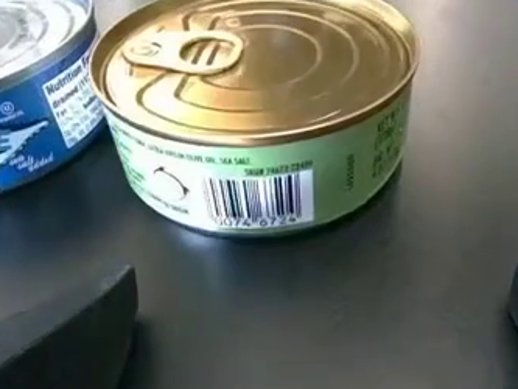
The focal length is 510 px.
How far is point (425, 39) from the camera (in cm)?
19.9
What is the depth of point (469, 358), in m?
0.104
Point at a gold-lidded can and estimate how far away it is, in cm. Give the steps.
Position in the image: (252, 73)
Edges: (105, 106), (408, 106)
Span in the image = 408 − 105 = 303 px
Physical span ≈ 7.2 cm
Distance = focal length × physical span ÷ span in the image = 510 × 7.2 ÷ 303 = 12.1 cm
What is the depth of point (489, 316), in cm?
11.1
